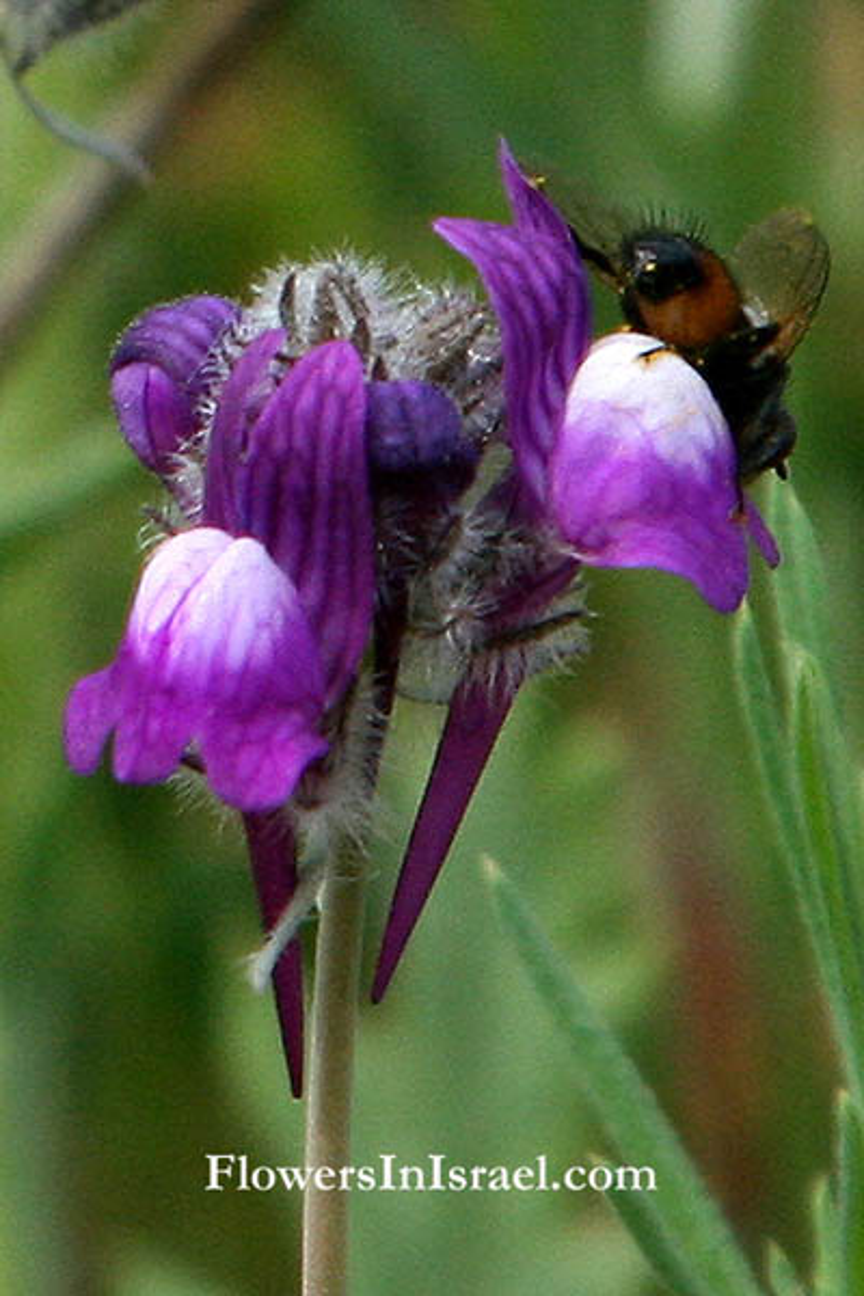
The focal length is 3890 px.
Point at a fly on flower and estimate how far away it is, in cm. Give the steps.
Pixel: (713, 305)
Endpoints: (534, 176), (793, 422)
Size in the image = √((793 - 534)² + (422 - 176)²) = 357 px
Actual size ≈ 1.0 cm
Distance from the camera = focal length · actual size / size in the image = 3890 · 1.0 / 357 = 10.9 cm
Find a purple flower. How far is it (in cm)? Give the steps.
Pixel: (573, 495)
Endpoints: (379, 994), (560, 217)
Size in the image = √((560 - 379)² + (994 - 217)²) = 798 px
Actual size ≈ 2.1 cm
Distance from the camera = focal length · actual size / size in the image = 3890 · 2.1 / 798 = 10.2 cm
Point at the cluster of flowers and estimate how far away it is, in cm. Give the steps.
Pixel: (392, 530)
Endpoints: (165, 776), (586, 284)
Size in the image = √((586 - 165)² + (776 - 284)²) = 648 px
Actual size ≈ 1.7 cm
Distance from the camera = focal length · actual size / size in the image = 3890 · 1.7 / 648 = 10.2 cm
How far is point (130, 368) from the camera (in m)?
0.110
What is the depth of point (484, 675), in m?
0.103
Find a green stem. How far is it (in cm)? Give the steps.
Pixel: (333, 1078)
Endpoints: (320, 1294), (346, 849)
Size in the image = √((346 - 320)² + (1294 - 849)²) = 446 px
Actual size ≈ 1.2 cm
Distance from the camera = focal length · actual size / size in the image = 3890 · 1.2 / 446 = 10.5 cm
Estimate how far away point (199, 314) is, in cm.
11.0
